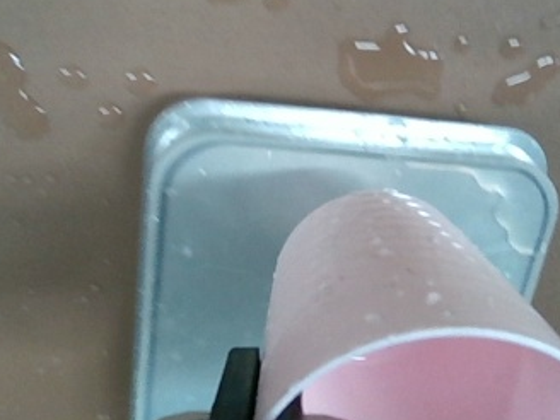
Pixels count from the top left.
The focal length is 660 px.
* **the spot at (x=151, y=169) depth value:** 21.5 cm
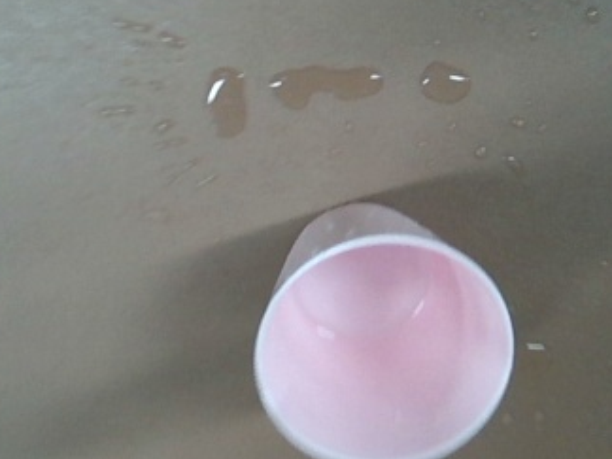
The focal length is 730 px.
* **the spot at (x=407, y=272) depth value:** 29.5 cm
